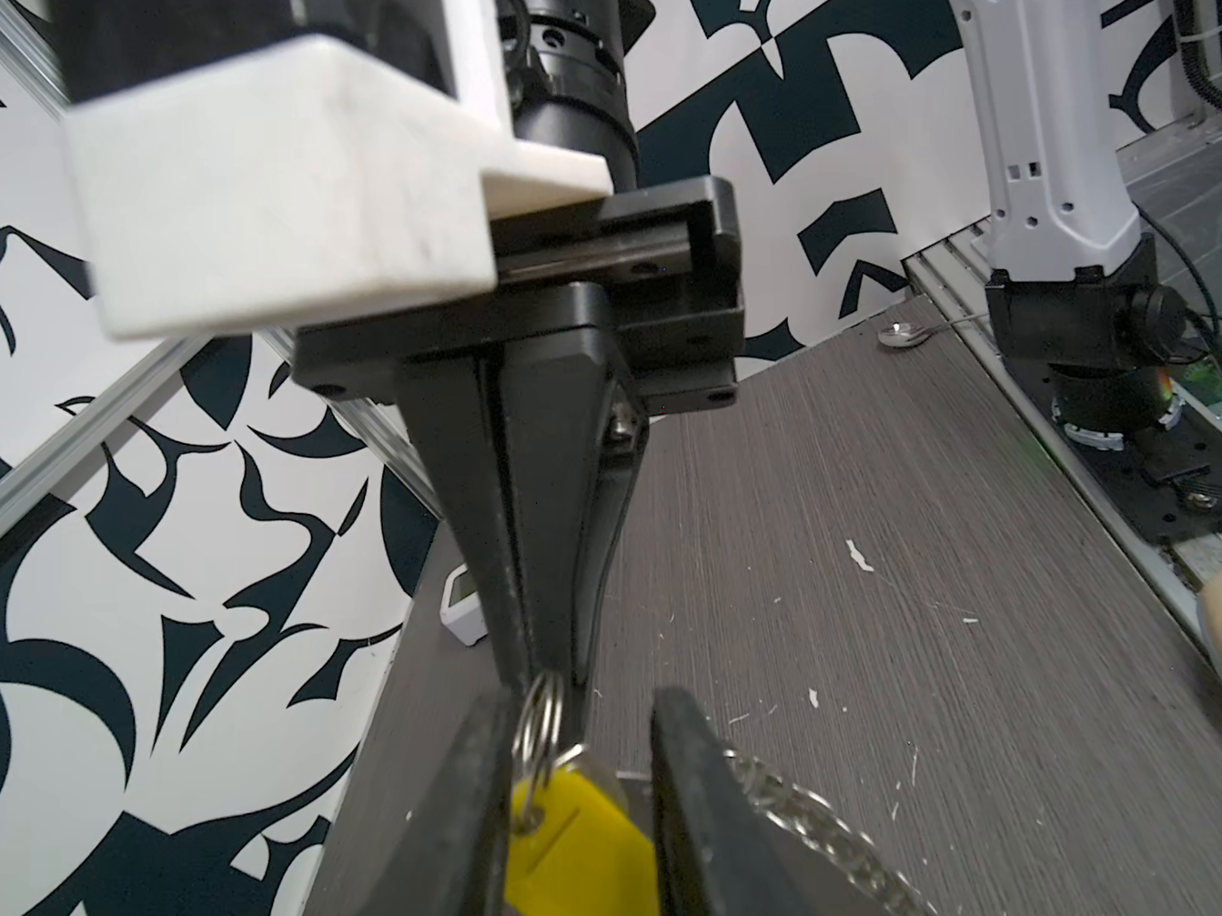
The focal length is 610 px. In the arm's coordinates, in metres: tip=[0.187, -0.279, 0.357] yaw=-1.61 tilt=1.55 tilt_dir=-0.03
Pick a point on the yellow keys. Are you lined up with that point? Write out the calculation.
Yellow keys: at (574, 844)
Going straight down, the gripper lands: below the picture
Offset right in the picture ≈ -0.017 m
Offset up in the picture ≈ 0.000 m
Picture right, in the arm's axes = (cos(yaw), sin(yaw)) = (cos(-1.61), sin(-1.61)) = (-0.039, -0.999)
Picture up, in the arm's axes = (-sin(yaw), cos(yaw)) = (0.999, -0.039)
Move = offset right · picture right + offset up · picture up = -0.017 · (-0.039, -0.999) + 0.000 · (0.999, -0.039) = (0.001, 0.017) m
Target = tip + move = (0.187, -0.279) + (0.001, 0.017) = (0.188, -0.262) m
Distance to move = √(0.001² + 0.017²) = 0.017 m
Lined up (within 0.02 m)? 0.017 < 0.02, so yes
